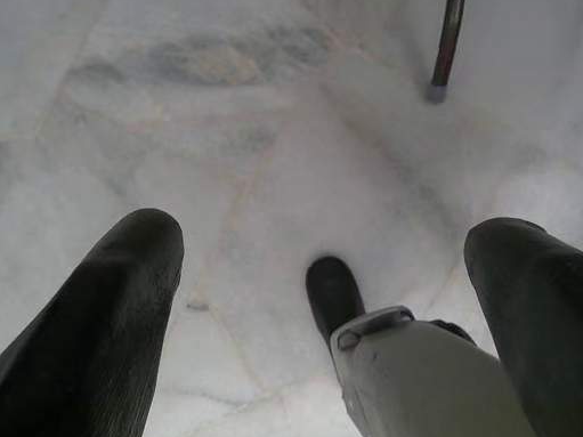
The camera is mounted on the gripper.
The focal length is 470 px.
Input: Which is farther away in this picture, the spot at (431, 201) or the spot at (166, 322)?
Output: The spot at (431, 201) is further.
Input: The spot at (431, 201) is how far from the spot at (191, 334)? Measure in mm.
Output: 361 mm or so.
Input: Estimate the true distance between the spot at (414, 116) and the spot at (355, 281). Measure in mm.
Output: Straight line: 228 mm.
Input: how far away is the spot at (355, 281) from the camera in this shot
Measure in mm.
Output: The depth is 608 mm.
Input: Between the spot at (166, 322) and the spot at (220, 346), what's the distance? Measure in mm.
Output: Close to 544 mm.
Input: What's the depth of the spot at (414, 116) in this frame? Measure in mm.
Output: 606 mm, roughly.
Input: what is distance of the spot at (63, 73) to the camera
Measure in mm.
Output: Somewhere near 624 mm.
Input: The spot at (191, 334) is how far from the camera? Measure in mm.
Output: It's 619 mm away.
